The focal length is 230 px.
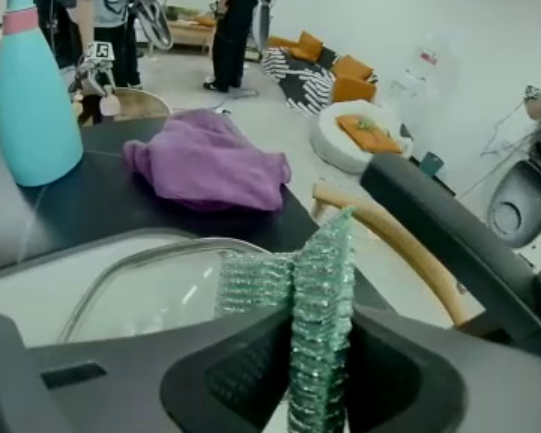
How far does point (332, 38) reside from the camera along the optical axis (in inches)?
97.77

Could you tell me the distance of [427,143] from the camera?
193.8 cm

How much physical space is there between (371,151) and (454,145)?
1091mm

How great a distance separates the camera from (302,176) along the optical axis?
1.62 metres

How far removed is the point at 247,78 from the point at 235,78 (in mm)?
444

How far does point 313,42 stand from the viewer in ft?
8.63

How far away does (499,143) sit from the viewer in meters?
1.33

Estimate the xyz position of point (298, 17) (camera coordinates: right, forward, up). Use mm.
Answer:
(283, 2845, 3201)

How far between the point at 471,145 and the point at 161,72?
336.4 centimetres

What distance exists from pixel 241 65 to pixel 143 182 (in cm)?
253.1

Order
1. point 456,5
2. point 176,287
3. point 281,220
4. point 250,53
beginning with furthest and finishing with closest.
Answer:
1. point 250,53
2. point 456,5
3. point 281,220
4. point 176,287

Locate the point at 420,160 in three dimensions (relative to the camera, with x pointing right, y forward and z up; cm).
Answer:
(163.1, 206.9, 61.2)

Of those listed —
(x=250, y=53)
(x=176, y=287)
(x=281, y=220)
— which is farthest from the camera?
(x=250, y=53)

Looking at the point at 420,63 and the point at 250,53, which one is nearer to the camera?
the point at 420,63

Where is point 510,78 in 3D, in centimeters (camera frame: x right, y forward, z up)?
(205.5, 104.7, 121.0)

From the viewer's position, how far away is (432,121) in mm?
1821

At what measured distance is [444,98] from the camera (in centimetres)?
163.7

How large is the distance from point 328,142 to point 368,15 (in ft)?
6.58

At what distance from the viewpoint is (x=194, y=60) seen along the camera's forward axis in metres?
2.61

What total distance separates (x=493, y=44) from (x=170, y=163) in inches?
105.17

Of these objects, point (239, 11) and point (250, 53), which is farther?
point (250, 53)

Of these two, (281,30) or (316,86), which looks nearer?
(316,86)

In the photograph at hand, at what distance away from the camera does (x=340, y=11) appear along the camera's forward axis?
2.22 metres
